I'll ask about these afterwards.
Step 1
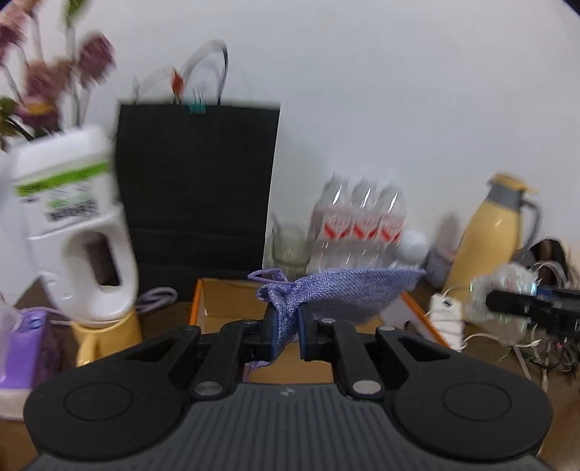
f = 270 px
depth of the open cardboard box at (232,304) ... 40 centimetres.
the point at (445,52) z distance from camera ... 42 centimetres.
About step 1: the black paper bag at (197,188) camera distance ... 38 centimetres.
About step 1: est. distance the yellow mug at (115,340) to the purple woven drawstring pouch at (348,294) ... 28 centimetres.
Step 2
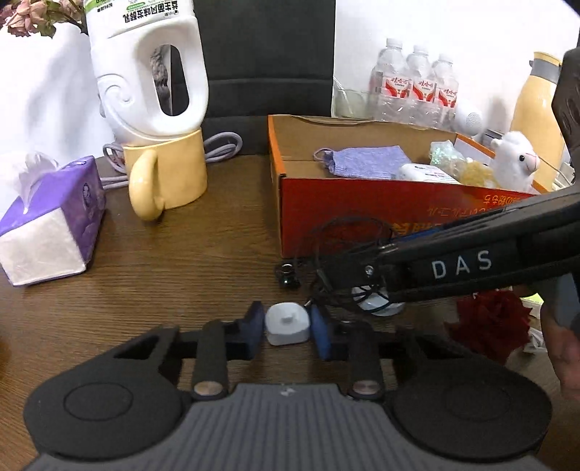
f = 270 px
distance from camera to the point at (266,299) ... 18 centimetres.
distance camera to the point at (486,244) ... 7 centimetres.
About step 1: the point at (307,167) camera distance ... 50 centimetres.
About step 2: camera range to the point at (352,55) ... 42 centimetres.
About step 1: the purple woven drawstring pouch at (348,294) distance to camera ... 14 centimetres.
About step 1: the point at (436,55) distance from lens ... 42 centimetres.
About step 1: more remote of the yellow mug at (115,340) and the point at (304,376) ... The point at (304,376).
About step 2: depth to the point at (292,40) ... 32 centimetres.
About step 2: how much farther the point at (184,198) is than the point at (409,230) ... 7 centimetres.
